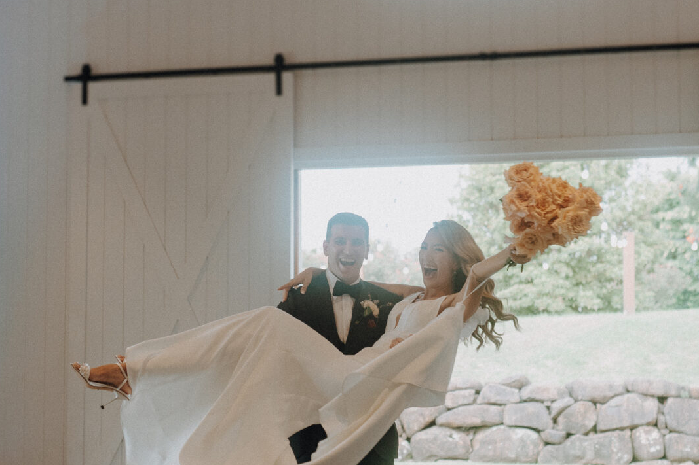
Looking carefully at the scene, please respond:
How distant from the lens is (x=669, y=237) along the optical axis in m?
15.3

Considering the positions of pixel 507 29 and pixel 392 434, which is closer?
pixel 392 434

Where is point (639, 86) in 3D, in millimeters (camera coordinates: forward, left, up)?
(7777, -1838, 926)

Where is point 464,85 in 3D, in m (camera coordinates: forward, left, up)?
(8.00, -0.75, 0.96)

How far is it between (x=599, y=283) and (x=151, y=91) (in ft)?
28.8

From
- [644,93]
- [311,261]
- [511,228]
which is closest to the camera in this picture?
[511,228]

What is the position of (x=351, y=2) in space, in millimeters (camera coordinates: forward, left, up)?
(8190, -13, 1543)

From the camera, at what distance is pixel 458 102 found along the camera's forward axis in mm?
8000

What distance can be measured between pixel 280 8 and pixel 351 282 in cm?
408

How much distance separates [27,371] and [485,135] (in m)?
3.52

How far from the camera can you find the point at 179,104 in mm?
8355

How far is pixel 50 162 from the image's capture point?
8.51 meters

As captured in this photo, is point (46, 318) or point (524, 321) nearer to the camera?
point (46, 318)

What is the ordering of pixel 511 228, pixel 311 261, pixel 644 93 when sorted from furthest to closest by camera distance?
pixel 311 261 > pixel 644 93 > pixel 511 228

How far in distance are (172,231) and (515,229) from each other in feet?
14.7

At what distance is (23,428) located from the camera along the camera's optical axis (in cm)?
841

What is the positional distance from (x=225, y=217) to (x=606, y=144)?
2534 millimetres

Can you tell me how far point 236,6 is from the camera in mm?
8369

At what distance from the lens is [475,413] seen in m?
13.7

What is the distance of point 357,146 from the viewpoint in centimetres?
811

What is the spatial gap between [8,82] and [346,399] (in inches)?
212

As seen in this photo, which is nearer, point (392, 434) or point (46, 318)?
point (392, 434)

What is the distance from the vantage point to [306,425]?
168 inches
